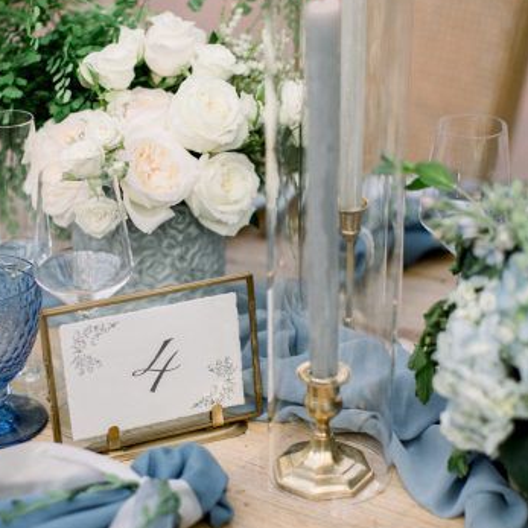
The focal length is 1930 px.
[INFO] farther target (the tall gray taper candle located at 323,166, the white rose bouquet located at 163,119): the white rose bouquet
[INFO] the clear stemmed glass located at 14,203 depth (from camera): 156.8 centimeters
